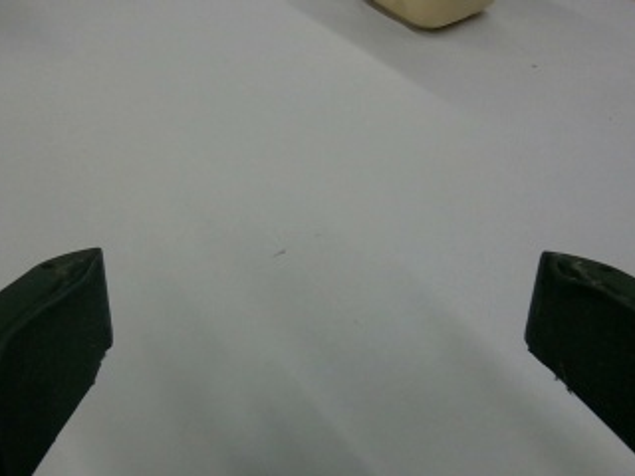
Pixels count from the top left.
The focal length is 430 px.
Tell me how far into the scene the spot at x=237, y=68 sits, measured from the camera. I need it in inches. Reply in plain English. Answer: Along the camera's viewing axis, the spot at x=237, y=68 is 10.2 in out.
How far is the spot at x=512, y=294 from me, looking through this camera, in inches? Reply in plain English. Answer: The distance between the lens and the spot at x=512, y=294 is 7.2 in.
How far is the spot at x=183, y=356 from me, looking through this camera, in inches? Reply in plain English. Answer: The distance from the camera to the spot at x=183, y=356 comes out to 5.9 in.
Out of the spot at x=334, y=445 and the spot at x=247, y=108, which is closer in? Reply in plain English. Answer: Of the spot at x=334, y=445 and the spot at x=247, y=108, nearest the camera position is the spot at x=334, y=445.
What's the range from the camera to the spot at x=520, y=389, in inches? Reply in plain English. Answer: The spot at x=520, y=389 is at a depth of 6.3 in.
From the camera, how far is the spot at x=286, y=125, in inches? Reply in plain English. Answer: The distance from the camera to the spot at x=286, y=125 comes out to 9.1 in.
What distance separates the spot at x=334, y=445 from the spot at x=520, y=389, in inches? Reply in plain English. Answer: The distance separating the spot at x=334, y=445 and the spot at x=520, y=389 is roughly 2.8 in.
